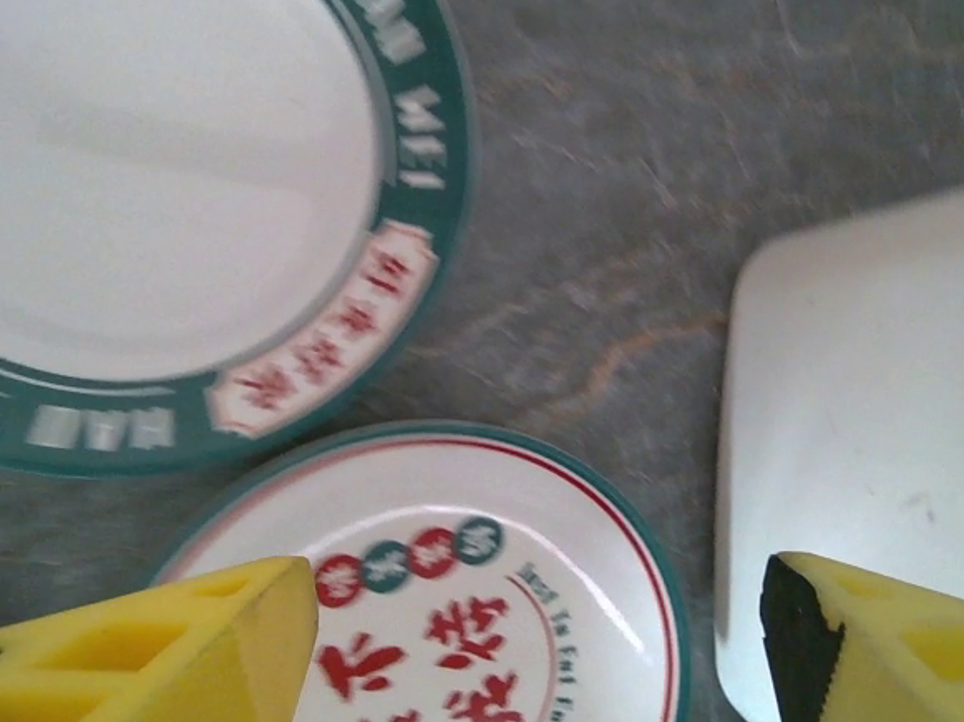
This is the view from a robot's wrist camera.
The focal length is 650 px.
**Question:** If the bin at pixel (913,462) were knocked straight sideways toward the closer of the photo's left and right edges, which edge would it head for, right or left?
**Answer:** right

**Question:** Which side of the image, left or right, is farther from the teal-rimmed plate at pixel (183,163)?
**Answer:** right

